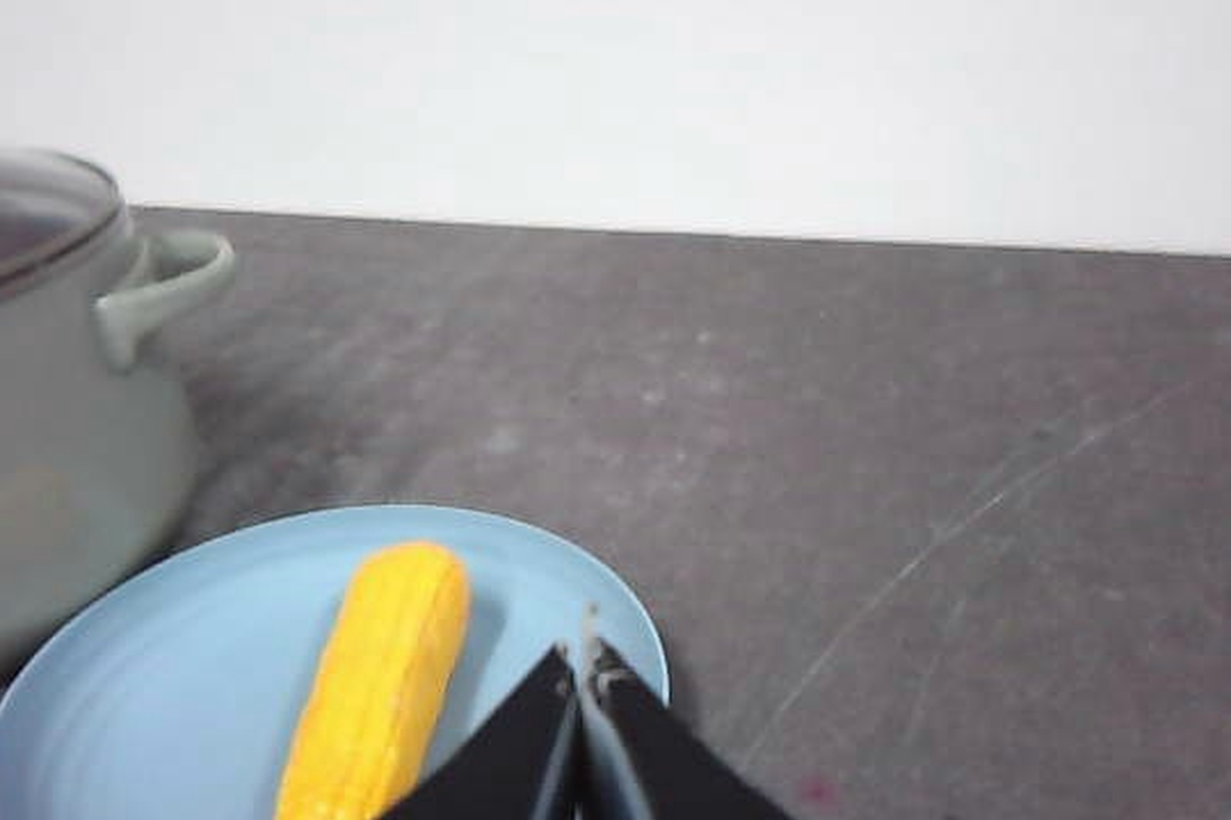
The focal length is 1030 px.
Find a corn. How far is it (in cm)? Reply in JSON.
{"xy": [393, 645], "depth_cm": 30.7}
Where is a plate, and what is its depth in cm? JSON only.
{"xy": [135, 745], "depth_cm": 31.9}
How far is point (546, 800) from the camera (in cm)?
9.6
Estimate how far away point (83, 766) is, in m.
0.31
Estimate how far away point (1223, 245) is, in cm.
69.8
